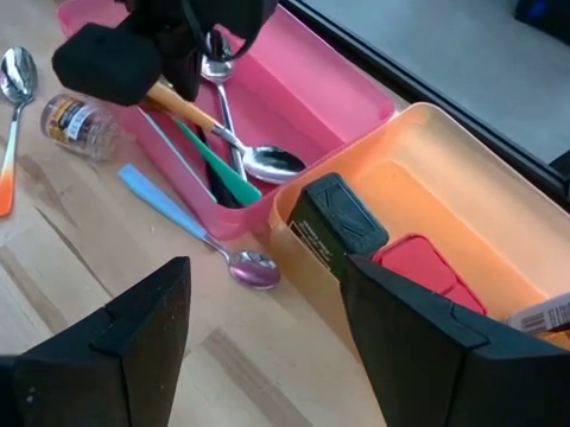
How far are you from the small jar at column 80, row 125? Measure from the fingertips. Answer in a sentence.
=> That's about 10.0in.
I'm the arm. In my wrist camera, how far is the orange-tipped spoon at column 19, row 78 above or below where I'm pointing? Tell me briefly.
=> A correction of 1.8in up.
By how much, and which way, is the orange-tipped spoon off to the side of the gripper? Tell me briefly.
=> 8.2in to the left, roughly.
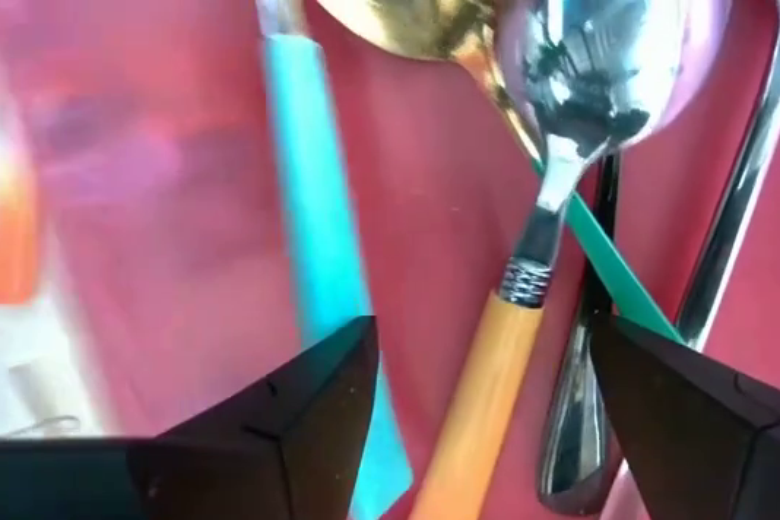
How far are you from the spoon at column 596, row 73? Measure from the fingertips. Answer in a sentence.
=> That's about 2.3in.
